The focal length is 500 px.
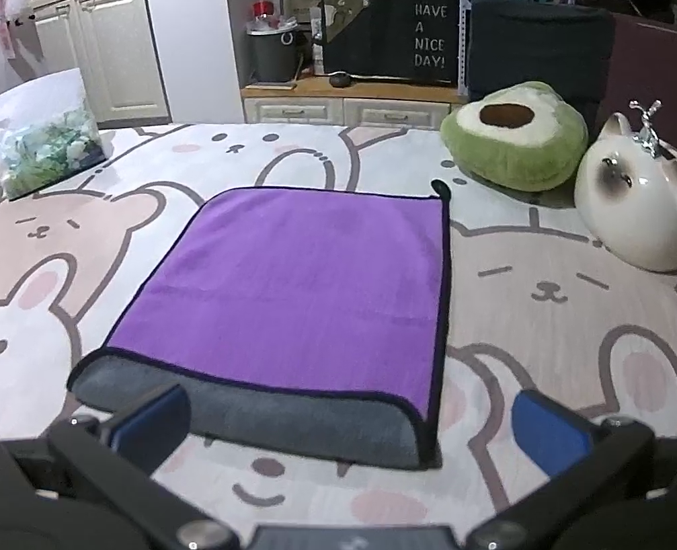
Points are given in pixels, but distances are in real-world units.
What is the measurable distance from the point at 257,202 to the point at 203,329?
0.20 metres

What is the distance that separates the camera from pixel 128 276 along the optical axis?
494 millimetres

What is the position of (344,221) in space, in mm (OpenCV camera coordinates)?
(6, -57, 532)

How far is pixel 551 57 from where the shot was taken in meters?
1.09

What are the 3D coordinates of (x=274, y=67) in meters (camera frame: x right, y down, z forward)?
(-0.305, -0.976, 2.205)

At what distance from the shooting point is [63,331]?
43.7cm

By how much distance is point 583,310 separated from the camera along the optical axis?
41.7 centimetres

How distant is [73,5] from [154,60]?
59.3 centimetres

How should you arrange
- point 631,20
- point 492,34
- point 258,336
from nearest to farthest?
point 258,336 < point 492,34 < point 631,20

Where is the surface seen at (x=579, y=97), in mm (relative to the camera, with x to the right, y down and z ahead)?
(629, -468, 1143)

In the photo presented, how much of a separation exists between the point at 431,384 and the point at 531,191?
0.932 ft

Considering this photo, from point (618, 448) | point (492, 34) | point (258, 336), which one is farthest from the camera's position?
point (492, 34)

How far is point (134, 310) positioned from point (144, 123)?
2.40 meters

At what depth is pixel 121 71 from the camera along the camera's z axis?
90.86 inches

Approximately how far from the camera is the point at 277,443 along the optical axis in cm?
33.6

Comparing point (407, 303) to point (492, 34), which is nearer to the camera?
point (407, 303)

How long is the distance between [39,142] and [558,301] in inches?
28.51

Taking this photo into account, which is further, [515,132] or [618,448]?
[515,132]

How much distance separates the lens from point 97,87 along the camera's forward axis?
7.848 feet

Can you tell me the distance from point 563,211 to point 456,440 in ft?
1.06

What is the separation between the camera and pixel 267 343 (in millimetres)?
410

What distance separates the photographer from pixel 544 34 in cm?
105.0
